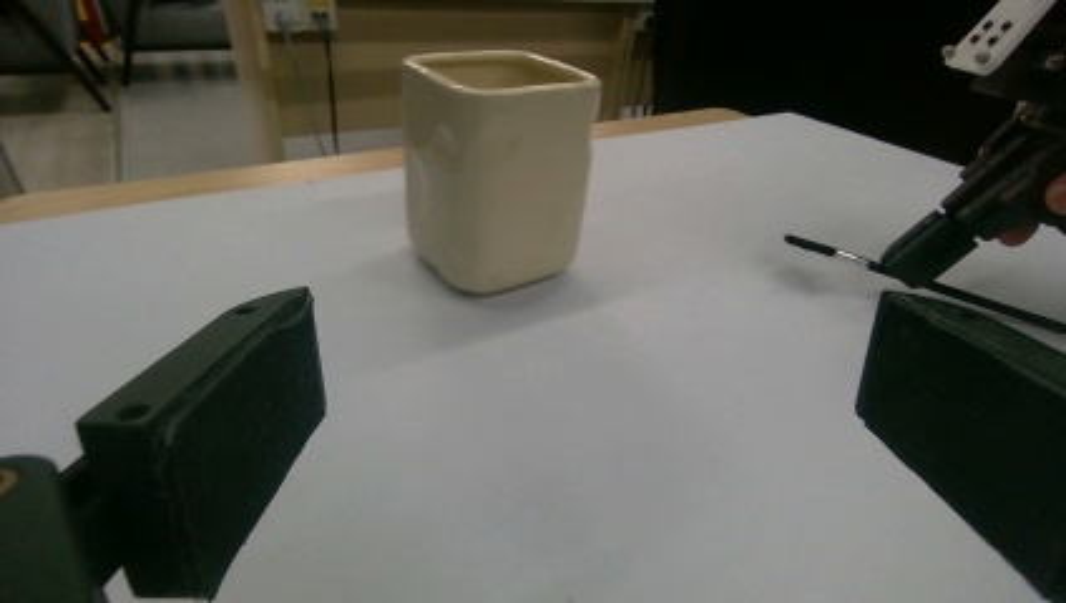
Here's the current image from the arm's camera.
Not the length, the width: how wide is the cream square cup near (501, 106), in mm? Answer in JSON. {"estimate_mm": 94}
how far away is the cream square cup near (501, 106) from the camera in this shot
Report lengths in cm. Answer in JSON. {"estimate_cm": 23.2}
